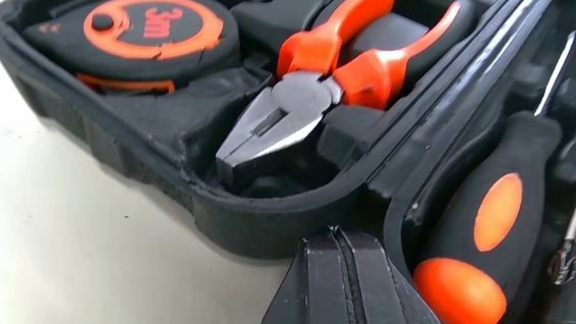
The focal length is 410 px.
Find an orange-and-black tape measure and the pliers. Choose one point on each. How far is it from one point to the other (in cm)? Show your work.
Orange-and-black tape measure: pixel (145, 38), depth ≈ 12.5 cm
Pliers: pixel (312, 86), depth ≈ 12.4 cm
Difference in the image plane ≈ 5.4 cm
Depth difference = 12.5 - 12.4 = 0.1 cm
Straight-line distance = √(difference in the image plane² + depth difference²) = √(5.4² + 0.1²) = 5.4 cm
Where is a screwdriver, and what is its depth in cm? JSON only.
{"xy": [482, 243], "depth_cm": 9.4}
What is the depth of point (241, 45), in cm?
14.8
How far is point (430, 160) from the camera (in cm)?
10.5
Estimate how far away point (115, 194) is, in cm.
12.6
